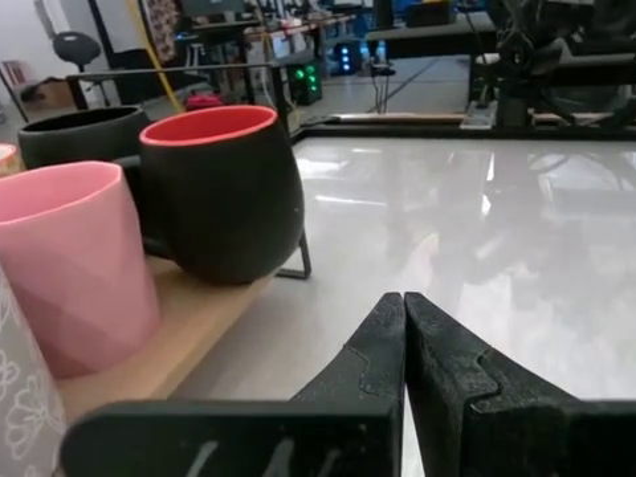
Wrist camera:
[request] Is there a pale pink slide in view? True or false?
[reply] False
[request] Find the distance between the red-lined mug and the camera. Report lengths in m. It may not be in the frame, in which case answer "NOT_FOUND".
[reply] 0.260
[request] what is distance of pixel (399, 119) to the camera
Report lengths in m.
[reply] 0.784
